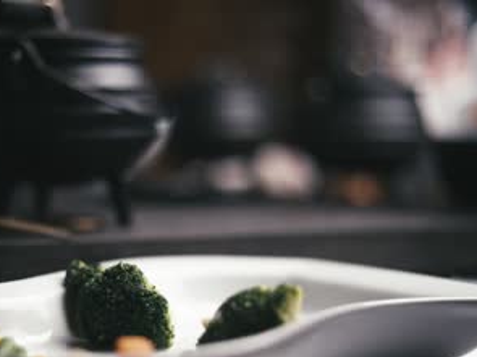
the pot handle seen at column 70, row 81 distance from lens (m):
1.5
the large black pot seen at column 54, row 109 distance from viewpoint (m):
1.5
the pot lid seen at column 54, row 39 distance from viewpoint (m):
1.5
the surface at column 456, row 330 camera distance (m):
1.1
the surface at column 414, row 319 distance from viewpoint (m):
1.1
